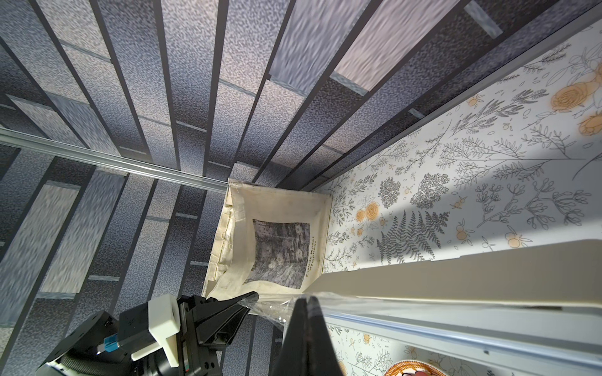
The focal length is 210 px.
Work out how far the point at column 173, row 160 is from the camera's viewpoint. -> I'd estimate 28.4 in.
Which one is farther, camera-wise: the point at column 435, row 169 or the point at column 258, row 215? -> The point at column 258, row 215 is more distant.
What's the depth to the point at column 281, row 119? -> 19.5 in.
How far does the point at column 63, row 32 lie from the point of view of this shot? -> Roughly 13.6 in.
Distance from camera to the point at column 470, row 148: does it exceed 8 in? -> yes
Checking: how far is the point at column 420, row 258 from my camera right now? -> Depth: 14.0 in.
